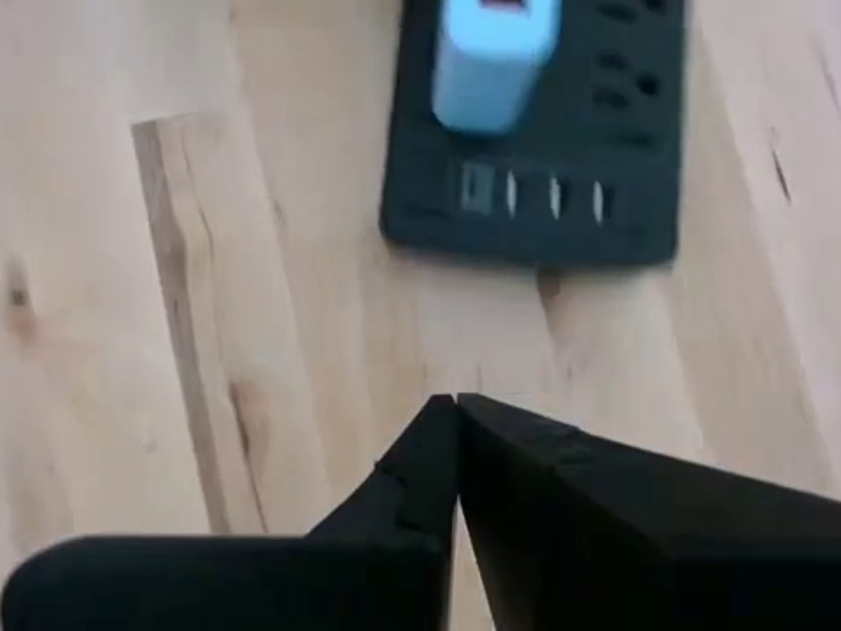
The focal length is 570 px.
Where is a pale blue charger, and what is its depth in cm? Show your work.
Position in the image: (491, 72)
Opposite edges: (437, 59), (540, 69)
Apparent size = sqrt((540 - 437)^2 + (69 - 59)^2) = 103 px
Physical size: about 2.9 cm
Distance from the camera = focal length * physical size / apparent size = 570 * 2.9 / 103 = 16.0 cm
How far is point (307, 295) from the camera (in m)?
0.203
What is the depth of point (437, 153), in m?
0.192
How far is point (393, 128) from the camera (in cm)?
19.5
